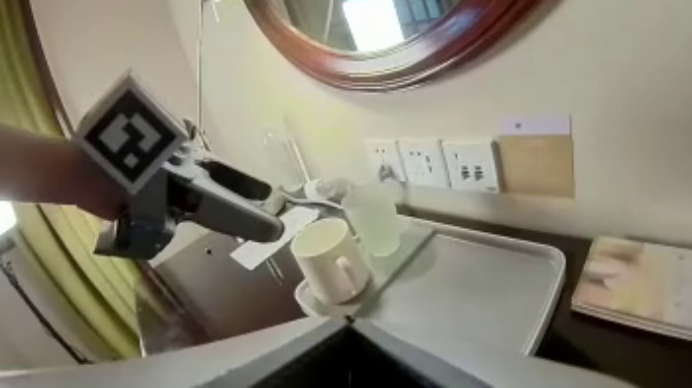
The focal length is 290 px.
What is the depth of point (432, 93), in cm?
44.7
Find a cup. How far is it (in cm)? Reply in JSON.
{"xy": [330, 257], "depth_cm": 35.5}
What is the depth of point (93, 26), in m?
0.974
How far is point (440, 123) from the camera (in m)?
0.462
